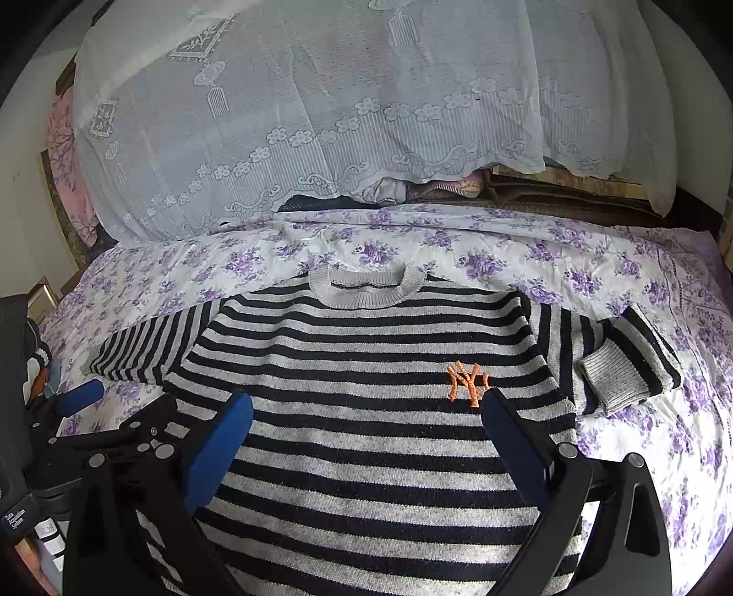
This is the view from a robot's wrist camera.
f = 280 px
nearer to lens (the spot at pixel x=386, y=427 / the spot at pixel x=153, y=419): The spot at pixel x=153, y=419.
depth reading for the spot at pixel x=130, y=252: 69.2 cm.
the spot at pixel x=454, y=361 distance to camera: 26.2 cm.
